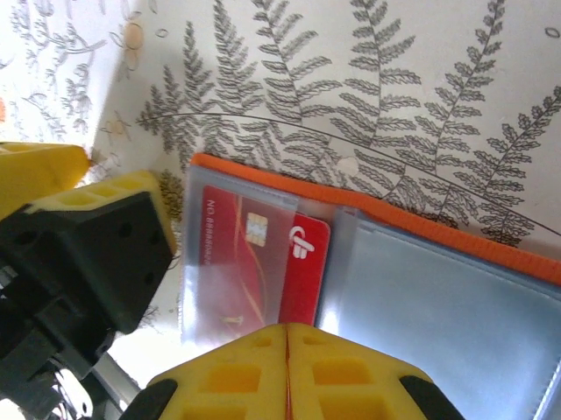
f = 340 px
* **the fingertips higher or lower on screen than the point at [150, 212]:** lower
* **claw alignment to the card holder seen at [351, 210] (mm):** 21 to the right and 26 up
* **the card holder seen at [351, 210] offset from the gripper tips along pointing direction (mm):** 28
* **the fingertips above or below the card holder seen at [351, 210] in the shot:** below
